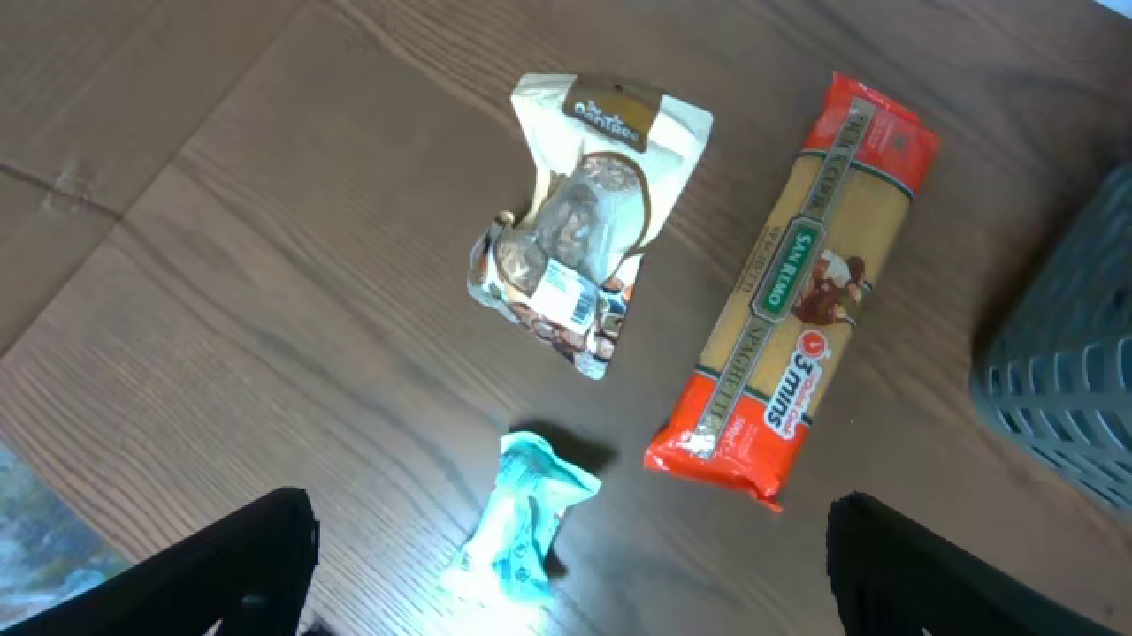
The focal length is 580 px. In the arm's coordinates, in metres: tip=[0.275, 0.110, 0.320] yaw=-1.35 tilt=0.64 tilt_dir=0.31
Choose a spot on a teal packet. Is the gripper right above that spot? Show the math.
Teal packet: pixel (497, 573)
Where the gripper would land: (598, 446)
Error right in the picture ≈ -0.064 m
Error up in the picture ≈ -0.081 m
Picture right, in the arm's axes = (cos(yaw), sin(yaw)) = (cos(-1.35), sin(-1.35)) = (0.219, -0.976)
Picture up, in the arm's axes = (-sin(yaw), cos(yaw)) = (0.976, 0.219)
Move = error right * picture right + error up * picture up = -0.064 * (0.219, -0.976) + (-0.081) * (0.976, 0.219) = (-0.093, 0.045) m
Goal = tip + move = (0.275, 0.110) + (-0.093, 0.045) = (0.182, 0.155) m
Distance to move = sqrt((-0.093)^2 + 0.045^2) = 0.103 m
Lined up (within 0.02 m)? 0.103 >= 0.02, so no
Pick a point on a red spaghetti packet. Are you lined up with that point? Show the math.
Red spaghetti packet: pixel (729, 442)
Where the gripper would land: (598, 446)
Error right in the picture ≈ 0.089 m
Error up in the picture ≈ 0.005 m
Picture right, in the arm's axes = (cos(yaw), sin(yaw)) = (cos(-1.35), sin(-1.35)) = (0.219, -0.976)
Picture up, in the arm's axes = (-sin(yaw), cos(yaw)) = (0.976, 0.219)
Move = error right * picture right + error up * picture up = 0.089 * (0.219, -0.976) + 0.005 * (0.976, 0.219) = (0.024, -0.086) m
Goal = tip + move = (0.275, 0.110) + (0.024, -0.086) = (0.299, 0.024) m
Distance to move = sqrt(0.024^2 + (-0.086)^2) = 0.089 m
Lined up (within 0.02 m)? 0.089 >= 0.02, so no
